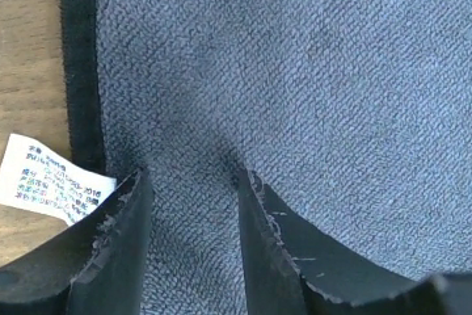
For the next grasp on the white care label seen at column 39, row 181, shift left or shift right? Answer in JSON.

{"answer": "left"}

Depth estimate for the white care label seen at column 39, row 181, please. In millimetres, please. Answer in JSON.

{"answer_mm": 149}

